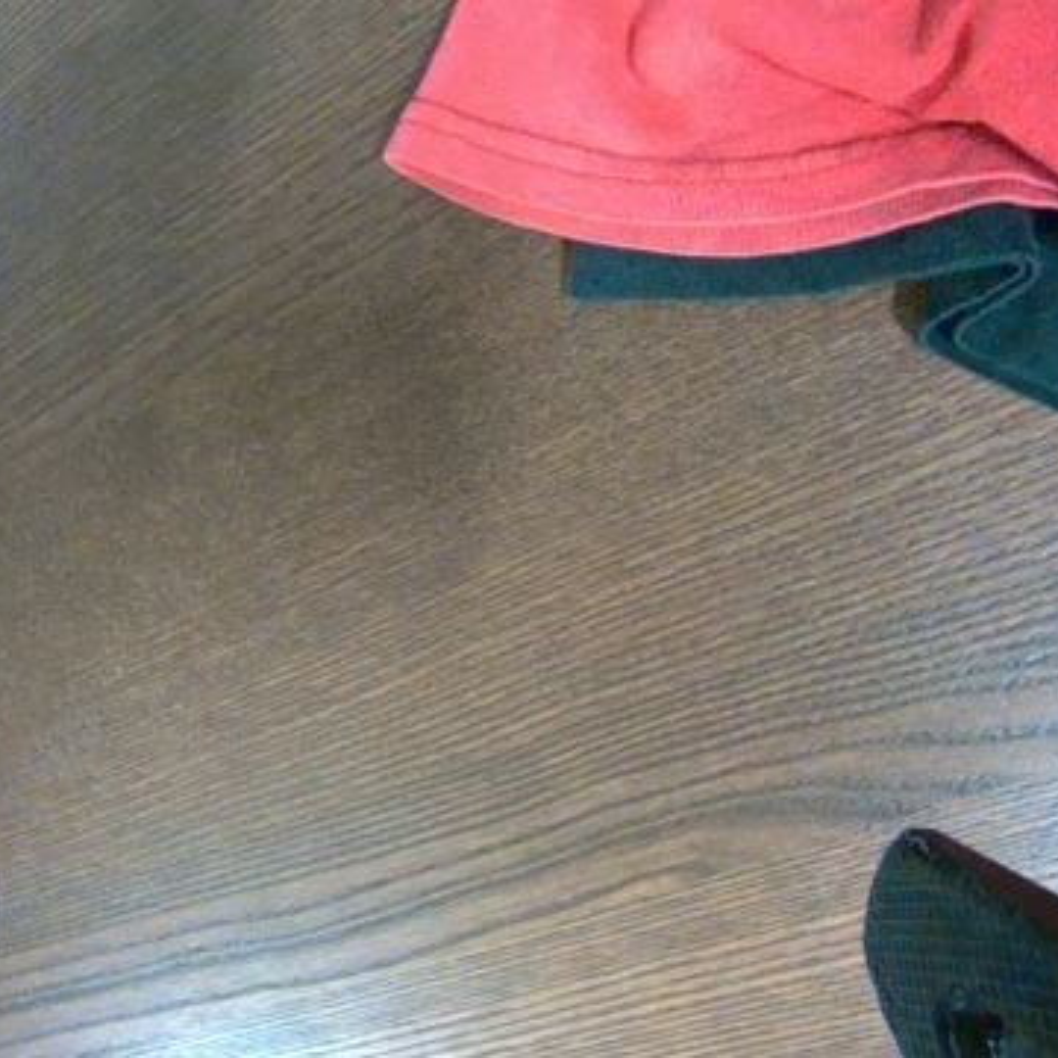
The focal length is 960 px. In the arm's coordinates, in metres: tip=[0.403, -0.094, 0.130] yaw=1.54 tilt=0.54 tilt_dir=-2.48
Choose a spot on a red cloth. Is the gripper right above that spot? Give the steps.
Red cloth: at (674, 127)
Going straight down, the gripper lands at: (640, 664)
Error right in the image ≈ 0.008 m
Error up in the image ≈ 0.121 m
Image right, in the arm's axes = (cos(yaw), sin(yaw)) = (cos(1.54), sin(1.54)) = (0.031, 1.000)
Image up, in the arm's axes = (-sin(yaw), cos(yaw)) = (-1.000, 0.031)
Move = error right × image right + error up × image up = 0.008 × (0.031, 1.000) + 0.121 × (-1.000, 0.031) = (-0.121, 0.012) m
Target = tip + move = (0.403, -0.094) + (-0.121, 0.012) = (0.282, -0.082) m
Length of the move = √((-0.121)² + 0.012²) = 0.122 m
Lined up (within 0.02 m)? 0.122 ≥ 0.02, so no
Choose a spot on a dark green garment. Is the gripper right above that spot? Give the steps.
Dark green garment: at (1053, 312)
Going straight down, the gripper lands at: (640, 664)
Error right in the image ≈ 0.082 m
Error up in the image ≈ 0.077 m
Image right, in the arm's axes = (cos(yaw), sin(yaw)) = (cos(1.54), sin(1.54)) = (0.031, 1.000)
Image up, in the arm's axes = (-sin(yaw), cos(yaw)) = (-1.000, 0.031)
Move = error right × image right + error up × image up = 0.082 × (0.031, 1.000) + 0.077 × (-1.000, 0.031) = (-0.074, 0.084) m
Target = tip + move = (0.403, -0.094) + (-0.074, 0.084) = (0.329, -0.010) m
Length of the move = √((-0.074)² + 0.084²) = 0.112 m
Lined up (within 0.02 m)? 0.112 ≥ 0.02, so no
